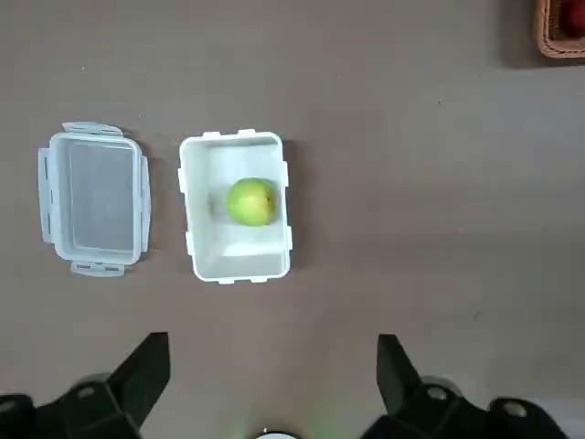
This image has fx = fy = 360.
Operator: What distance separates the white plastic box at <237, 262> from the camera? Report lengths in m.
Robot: 0.618
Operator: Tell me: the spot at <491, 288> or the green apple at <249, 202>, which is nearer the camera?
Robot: green apple at <249, 202>
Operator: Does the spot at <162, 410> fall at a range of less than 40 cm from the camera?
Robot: Nope
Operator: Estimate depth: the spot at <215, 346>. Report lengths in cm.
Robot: 68.6
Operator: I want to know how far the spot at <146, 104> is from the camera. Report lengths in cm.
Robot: 60.4
